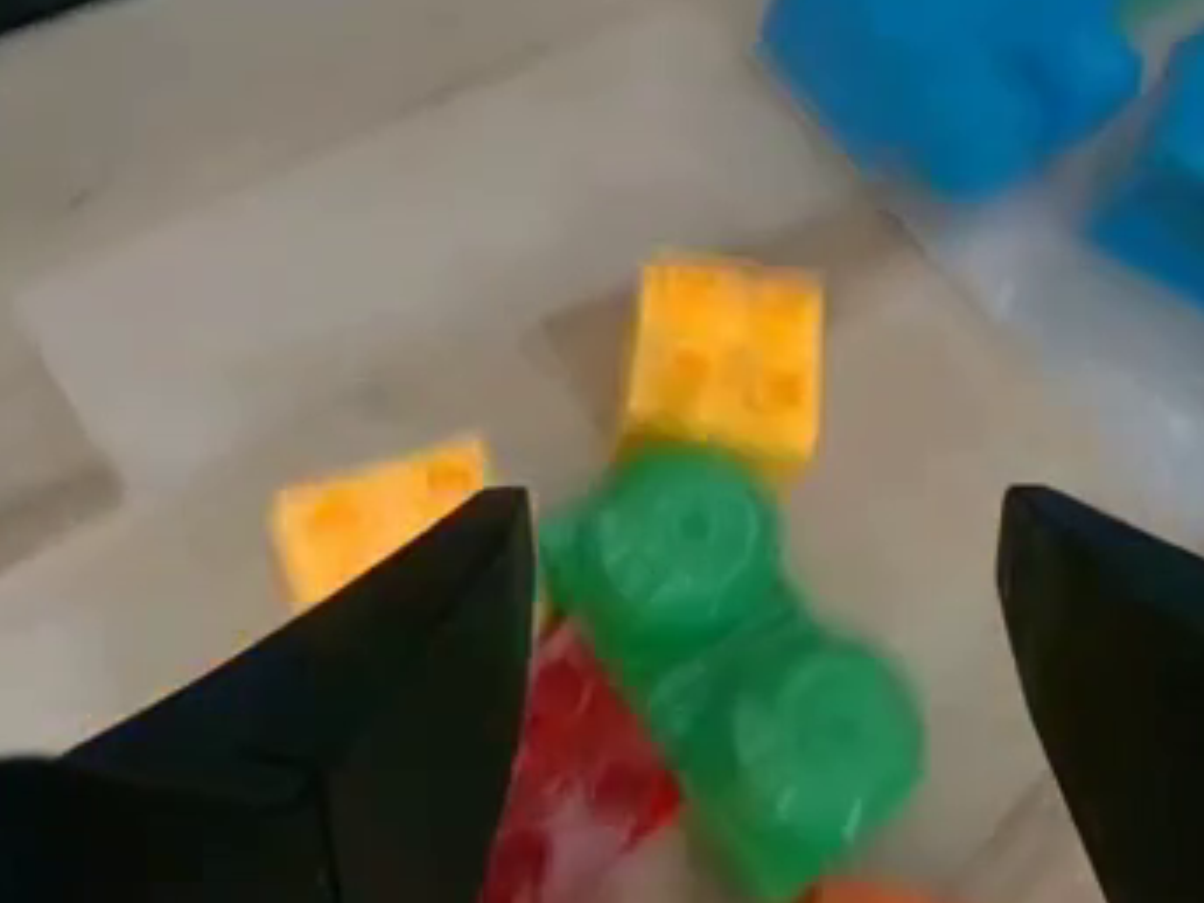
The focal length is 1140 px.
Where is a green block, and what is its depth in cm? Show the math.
Position in the image: (771, 701)
Edge pixels: (605, 480), (860, 841)
Span in pixels = sqrt((860 - 605)^2 + (841 - 480)^2) = 442 px
Real span ≈ 5.9 cm
Depth = focal length * real span / span in pixels = 1140 * 5.9 / 442 = 15.2 cm
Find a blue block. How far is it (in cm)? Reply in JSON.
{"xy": [943, 36], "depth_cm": 22.0}
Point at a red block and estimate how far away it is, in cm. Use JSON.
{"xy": [593, 803], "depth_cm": 15.1}
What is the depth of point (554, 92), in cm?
23.5
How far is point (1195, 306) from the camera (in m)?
0.246
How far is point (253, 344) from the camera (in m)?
0.195
